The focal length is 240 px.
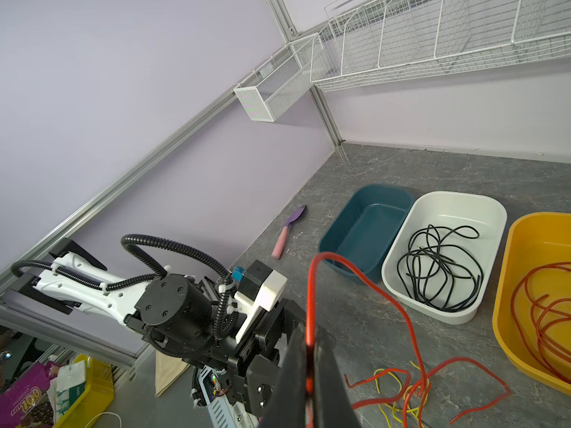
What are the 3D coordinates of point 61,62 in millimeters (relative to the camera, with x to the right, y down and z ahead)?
(-482, -308, 559)

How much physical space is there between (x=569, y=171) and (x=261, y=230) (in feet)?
2.756

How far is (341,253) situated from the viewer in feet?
2.014

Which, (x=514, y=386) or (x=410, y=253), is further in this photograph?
(x=410, y=253)

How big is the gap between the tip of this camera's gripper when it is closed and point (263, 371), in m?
0.202

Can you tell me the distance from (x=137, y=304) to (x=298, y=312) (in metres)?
0.196

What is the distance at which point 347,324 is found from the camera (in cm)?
49.9

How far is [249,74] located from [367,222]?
562mm

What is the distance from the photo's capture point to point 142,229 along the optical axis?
2.379 feet

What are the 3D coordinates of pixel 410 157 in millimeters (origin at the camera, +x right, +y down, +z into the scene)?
(388, -165, 704)

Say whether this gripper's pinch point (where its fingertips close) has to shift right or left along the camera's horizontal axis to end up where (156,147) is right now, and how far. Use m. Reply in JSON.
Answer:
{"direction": "left", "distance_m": 0.347}

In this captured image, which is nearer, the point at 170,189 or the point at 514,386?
the point at 514,386

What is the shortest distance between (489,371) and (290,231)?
1.833 ft

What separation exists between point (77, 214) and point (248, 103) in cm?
50.4

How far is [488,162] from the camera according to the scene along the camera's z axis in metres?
0.546

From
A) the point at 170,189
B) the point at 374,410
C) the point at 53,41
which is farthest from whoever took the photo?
the point at 170,189

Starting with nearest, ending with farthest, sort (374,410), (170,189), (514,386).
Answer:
(514,386) → (374,410) → (170,189)

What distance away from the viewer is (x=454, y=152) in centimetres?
62.7

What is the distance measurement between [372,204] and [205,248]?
55.5cm

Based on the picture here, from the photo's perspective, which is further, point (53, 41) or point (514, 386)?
point (53, 41)

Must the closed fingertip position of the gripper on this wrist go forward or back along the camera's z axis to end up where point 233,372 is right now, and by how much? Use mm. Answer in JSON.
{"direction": "forward", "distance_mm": 185}

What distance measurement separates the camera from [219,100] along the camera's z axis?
2.364 feet

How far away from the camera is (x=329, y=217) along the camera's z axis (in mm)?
731

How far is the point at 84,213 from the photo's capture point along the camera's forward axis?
25.01 inches

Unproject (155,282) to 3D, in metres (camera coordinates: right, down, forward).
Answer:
(-0.159, 0.078, 0.317)

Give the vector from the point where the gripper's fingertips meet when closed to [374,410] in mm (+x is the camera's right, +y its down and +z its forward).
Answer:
(139, 252, 292)

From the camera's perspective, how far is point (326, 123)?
96.8 cm
